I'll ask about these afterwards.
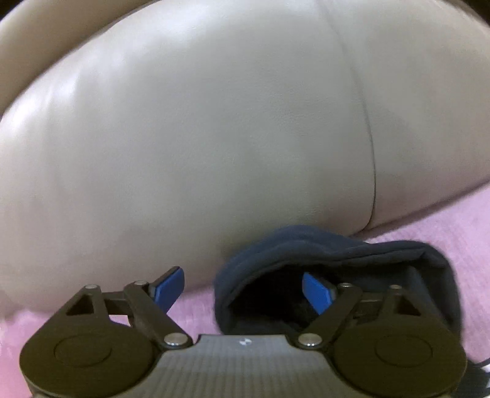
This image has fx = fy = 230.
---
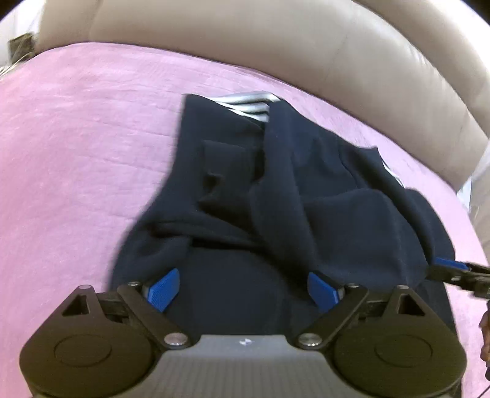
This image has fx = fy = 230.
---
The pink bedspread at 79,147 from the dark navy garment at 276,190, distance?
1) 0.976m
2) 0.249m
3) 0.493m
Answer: 2) 0.249m
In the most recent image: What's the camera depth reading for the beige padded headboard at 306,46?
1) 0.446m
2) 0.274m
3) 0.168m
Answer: 1) 0.446m
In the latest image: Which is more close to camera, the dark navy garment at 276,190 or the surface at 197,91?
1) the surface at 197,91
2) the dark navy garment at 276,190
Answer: 2) the dark navy garment at 276,190
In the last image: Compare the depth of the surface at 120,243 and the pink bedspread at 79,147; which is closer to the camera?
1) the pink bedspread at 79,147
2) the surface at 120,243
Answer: 2) the surface at 120,243
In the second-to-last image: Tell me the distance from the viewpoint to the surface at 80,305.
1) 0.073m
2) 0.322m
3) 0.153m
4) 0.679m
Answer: 1) 0.073m
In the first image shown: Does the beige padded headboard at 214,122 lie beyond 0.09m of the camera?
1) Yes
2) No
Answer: 1) Yes
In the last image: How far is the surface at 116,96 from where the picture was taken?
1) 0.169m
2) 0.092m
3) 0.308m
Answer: 3) 0.308m
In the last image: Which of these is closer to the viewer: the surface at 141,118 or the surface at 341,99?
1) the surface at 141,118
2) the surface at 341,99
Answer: 1) the surface at 141,118
